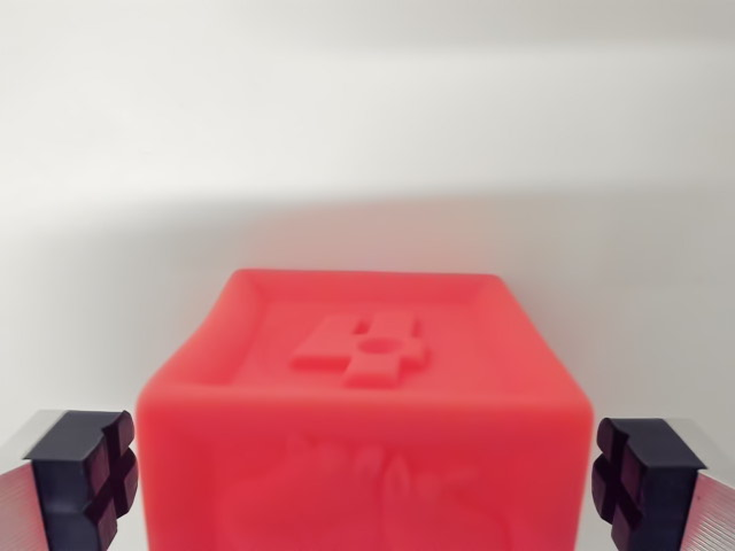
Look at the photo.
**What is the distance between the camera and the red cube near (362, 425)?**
0.071 meters

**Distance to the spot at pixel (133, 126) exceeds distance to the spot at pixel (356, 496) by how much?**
0.034 meters

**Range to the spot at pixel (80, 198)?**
0.112 meters

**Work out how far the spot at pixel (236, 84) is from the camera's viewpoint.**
0.106 meters

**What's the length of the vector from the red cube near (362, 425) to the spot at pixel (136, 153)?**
0.071 meters

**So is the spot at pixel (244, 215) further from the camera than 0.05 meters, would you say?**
yes

